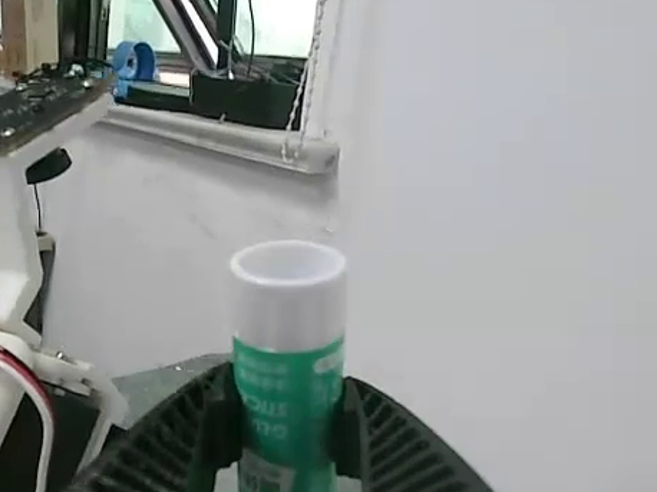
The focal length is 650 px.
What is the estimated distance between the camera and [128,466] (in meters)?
0.094

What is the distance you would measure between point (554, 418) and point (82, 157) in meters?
0.834

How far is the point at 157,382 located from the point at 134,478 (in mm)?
579

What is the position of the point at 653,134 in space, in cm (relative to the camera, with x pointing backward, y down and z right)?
(-43.9, -7.5, 21.8)

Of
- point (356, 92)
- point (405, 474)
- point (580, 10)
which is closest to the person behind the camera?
point (405, 474)

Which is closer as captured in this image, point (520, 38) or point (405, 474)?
point (405, 474)

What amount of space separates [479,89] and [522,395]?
0.252 m

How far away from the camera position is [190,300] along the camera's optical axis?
34.21 inches

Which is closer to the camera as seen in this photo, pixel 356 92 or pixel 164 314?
pixel 356 92

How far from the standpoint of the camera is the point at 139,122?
0.883 metres

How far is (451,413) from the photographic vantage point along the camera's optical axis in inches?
22.80

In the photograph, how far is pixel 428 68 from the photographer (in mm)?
561

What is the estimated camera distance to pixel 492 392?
0.549 meters

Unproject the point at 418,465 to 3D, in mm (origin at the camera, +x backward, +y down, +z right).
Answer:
(-97, 33, 14)

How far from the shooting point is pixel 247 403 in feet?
0.387

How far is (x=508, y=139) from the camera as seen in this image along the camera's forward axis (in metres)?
0.515

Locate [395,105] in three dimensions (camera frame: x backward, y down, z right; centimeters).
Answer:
(-59.2, -12.8, 6.1)

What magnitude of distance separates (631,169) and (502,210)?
0.342ft

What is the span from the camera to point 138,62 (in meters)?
1.026

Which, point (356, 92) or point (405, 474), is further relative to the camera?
point (356, 92)

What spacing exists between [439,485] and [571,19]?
17.80 inches

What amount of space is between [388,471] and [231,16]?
90.9 centimetres

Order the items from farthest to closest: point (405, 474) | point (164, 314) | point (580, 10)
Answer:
1. point (164, 314)
2. point (580, 10)
3. point (405, 474)
